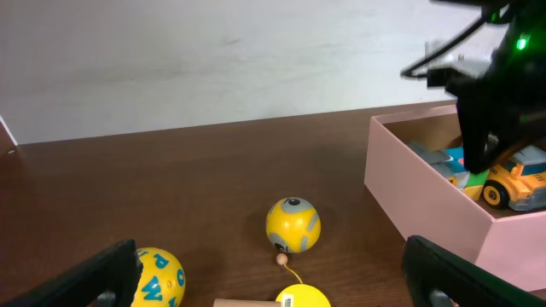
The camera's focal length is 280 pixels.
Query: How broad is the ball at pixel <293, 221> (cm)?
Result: about 5.4 centimetres
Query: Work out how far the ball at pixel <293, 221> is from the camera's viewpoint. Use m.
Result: about 0.270 metres
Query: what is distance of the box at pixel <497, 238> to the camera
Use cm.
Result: about 19.4 centimetres
